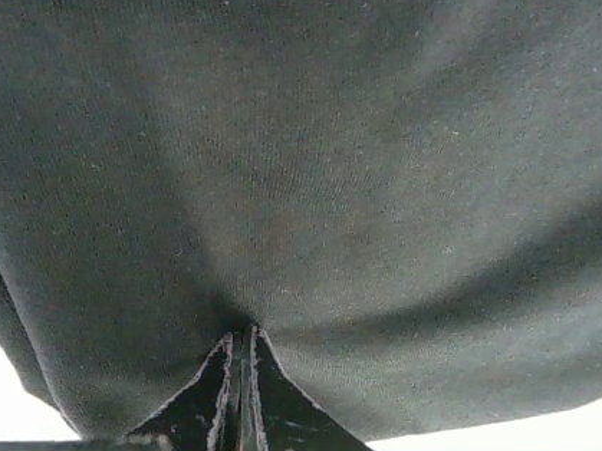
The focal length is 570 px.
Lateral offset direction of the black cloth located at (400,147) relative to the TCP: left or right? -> Right, judging by the image.
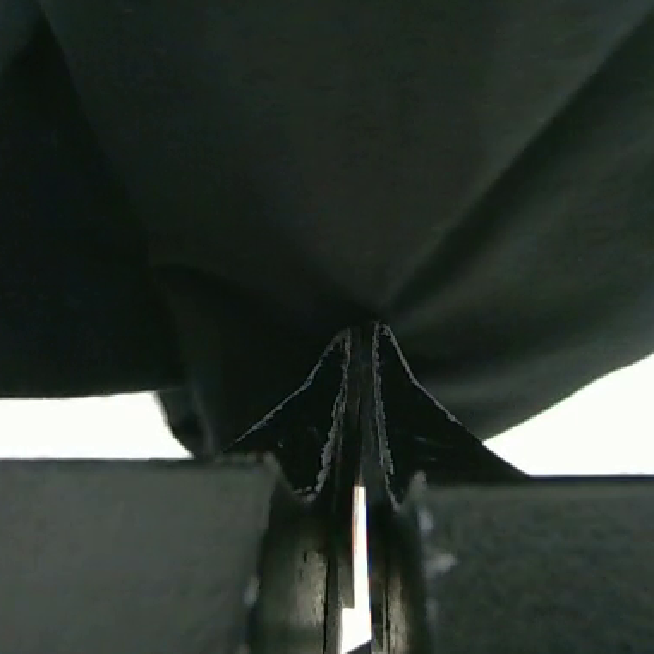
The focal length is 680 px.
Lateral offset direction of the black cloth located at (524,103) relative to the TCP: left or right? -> Right, judging by the image.
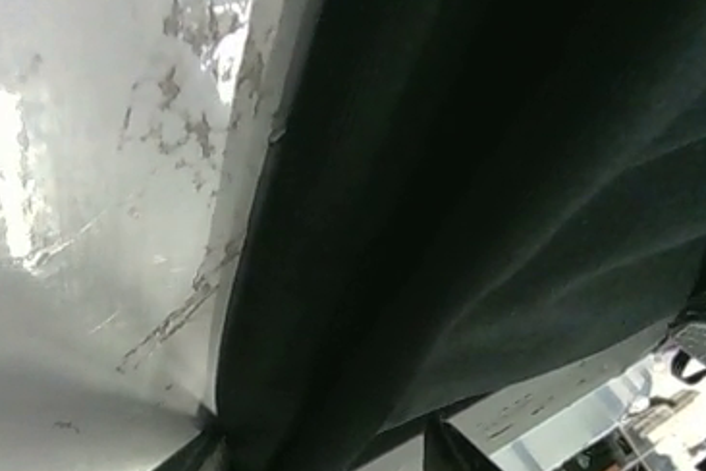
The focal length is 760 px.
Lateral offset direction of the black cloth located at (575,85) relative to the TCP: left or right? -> Right, judging by the image.
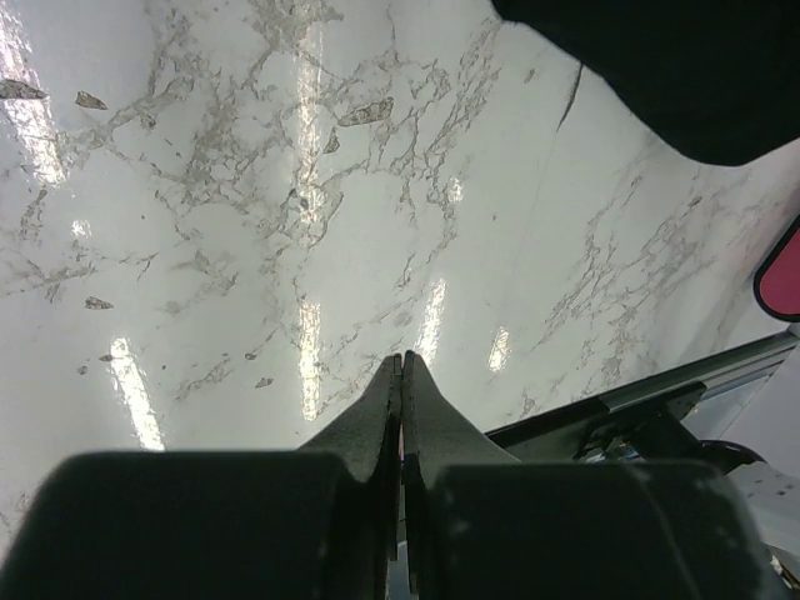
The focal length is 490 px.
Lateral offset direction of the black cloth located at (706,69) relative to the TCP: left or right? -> Right, judging by the image.
